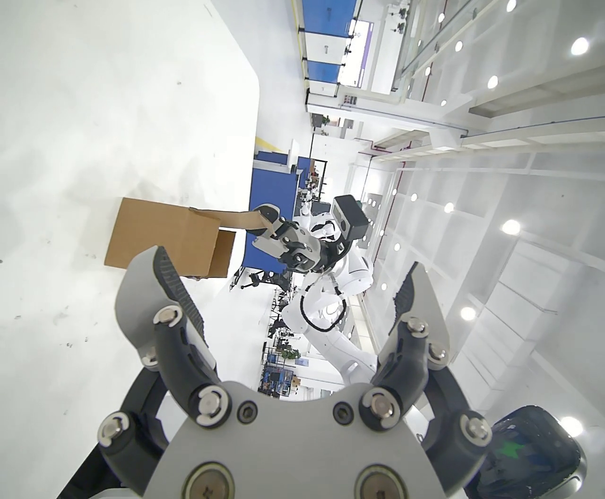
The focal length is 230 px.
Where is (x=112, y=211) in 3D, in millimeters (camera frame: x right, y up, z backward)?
(-201, 48, -242)

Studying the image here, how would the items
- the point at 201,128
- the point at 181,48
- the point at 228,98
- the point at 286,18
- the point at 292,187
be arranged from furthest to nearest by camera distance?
the point at 286,18, the point at 292,187, the point at 228,98, the point at 201,128, the point at 181,48

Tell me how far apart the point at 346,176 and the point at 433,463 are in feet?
24.75

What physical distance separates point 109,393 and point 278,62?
425.7 cm

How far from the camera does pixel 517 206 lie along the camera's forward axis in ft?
11.79

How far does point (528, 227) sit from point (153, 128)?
5.02 meters

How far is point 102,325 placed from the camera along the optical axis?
0.25 m

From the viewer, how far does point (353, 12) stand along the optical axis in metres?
3.42

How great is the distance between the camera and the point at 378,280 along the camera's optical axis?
24.106 ft

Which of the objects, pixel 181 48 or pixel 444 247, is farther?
pixel 444 247

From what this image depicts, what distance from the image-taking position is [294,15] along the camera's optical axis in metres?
3.55

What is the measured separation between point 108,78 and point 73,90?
1.78 inches

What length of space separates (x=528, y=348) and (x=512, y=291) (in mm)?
936

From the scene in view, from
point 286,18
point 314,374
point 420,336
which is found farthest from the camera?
point 314,374

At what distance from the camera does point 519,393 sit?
3.46m

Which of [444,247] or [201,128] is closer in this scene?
[201,128]

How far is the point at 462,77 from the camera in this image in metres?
4.31

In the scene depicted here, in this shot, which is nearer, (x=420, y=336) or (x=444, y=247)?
(x=420, y=336)

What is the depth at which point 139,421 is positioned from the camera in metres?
0.07

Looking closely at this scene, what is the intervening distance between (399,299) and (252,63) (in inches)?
123.45

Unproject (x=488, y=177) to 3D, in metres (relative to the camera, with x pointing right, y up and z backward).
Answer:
(3.637, 1.461, -4.057)

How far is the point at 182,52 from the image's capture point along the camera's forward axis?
29.7 cm

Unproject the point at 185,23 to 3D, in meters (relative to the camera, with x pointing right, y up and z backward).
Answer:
(-0.151, 0.320, -0.287)
